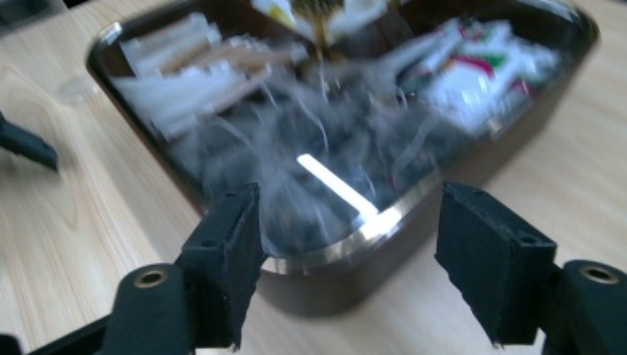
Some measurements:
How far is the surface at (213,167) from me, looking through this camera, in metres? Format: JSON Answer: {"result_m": 0.174}
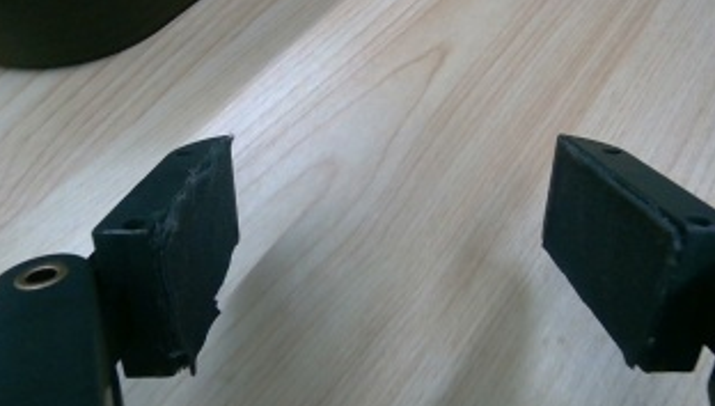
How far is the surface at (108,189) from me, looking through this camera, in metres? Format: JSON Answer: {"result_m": 0.120}
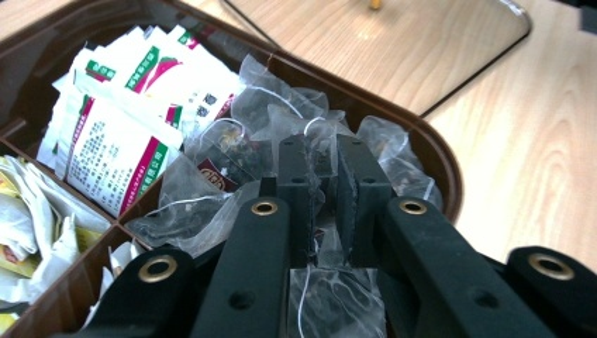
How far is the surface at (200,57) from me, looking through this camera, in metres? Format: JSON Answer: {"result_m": 0.197}
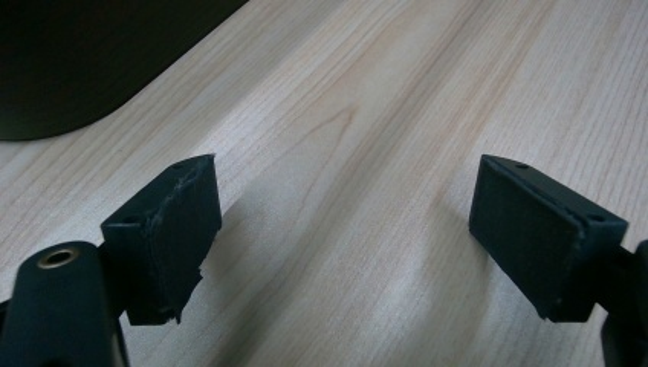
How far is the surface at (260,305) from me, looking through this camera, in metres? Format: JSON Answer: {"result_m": 0.092}
